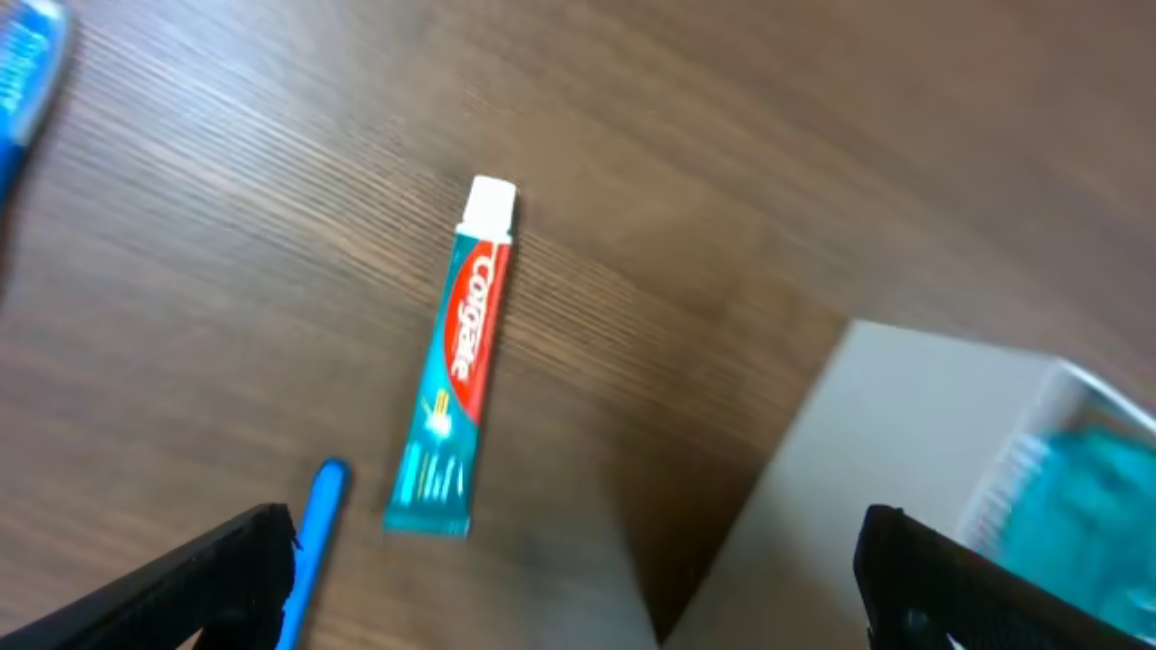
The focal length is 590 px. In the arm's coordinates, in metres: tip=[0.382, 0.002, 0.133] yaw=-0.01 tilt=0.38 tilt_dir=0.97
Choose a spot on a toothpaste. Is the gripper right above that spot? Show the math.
Toothpaste: at (465, 363)
Spot straight below the gripper: (497, 357)
Gap right in the picture: about -0.014 m
Gap up in the picture: about 0.001 m
Picture right, in the arm's axes = (cos(yaw), sin(yaw)) = (cos(-0.01), sin(-0.01)) = (1.000, -0.010)
Picture up, in the arm's axes = (-sin(yaw), cos(yaw)) = (0.010, 1.000)
Move = gap right * picture right + gap up * picture up = -0.014 * (1.000, -0.010) + 0.001 * (0.010, 1.000) = (-0.014, 0.001) m
New position = tip + move = (0.382, 0.002) + (-0.014, 0.001) = (0.368, 0.003) m
Distance to move = sqrt((-0.014)^2 + 0.001^2) = 0.014 m
Lined up (within 0.02 m)? 0.014 < 0.02, so yes
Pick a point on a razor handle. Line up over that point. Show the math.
Razor handle: at (311, 549)
Spot straight below the gripper: (497, 357)
Gap right in the picture: about -0.073 m
Gap up in the picture: about -0.071 m
Picture right, in the arm's axes = (cos(yaw), sin(yaw)) = (cos(-0.01), sin(-0.01)) = (1.000, -0.010)
Picture up, in the arm's axes = (-sin(yaw), cos(yaw)) = (0.010, 1.000)
Move = gap right * picture right + gap up * picture up = -0.073 * (1.000, -0.010) + (-0.071) * (0.010, 1.000) = (-0.074, -0.070) m
New position = tip + move = (0.382, 0.002) + (-0.074, -0.070) = (0.308, -0.068) m
Distance to move = sqrt((-0.074)^2 + (-0.070)^2) = 0.102 m
Lined up before moving (within 0.02 m)? 0.102 >= 0.02, so no
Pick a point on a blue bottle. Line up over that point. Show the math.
Blue bottle: at (1102, 488)
Spot straight below the gripper: (497, 357)
Gap right in the picture: about 0.163 m
Gap up in the picture: about -0.022 m
Picture right, in the arm's axes = (cos(yaw), sin(yaw)) = (cos(-0.01), sin(-0.01)) = (1.000, -0.010)
Picture up, in the arm's axes = (-sin(yaw), cos(yaw)) = (0.010, 1.000)
Move = gap right * picture right + gap up * picture up = 0.163 * (1.000, -0.010) + (-0.022) * (0.010, 1.000) = (0.163, -0.024) m
New position = tip + move = (0.382, 0.002) + (0.163, -0.024) = (0.545, -0.022) m
Distance to move = sqrt(0.163^2 + (-0.024)^2) = 0.165 m
Lined up before moving (within 0.02 m)? 0.165 >= 0.02, so no
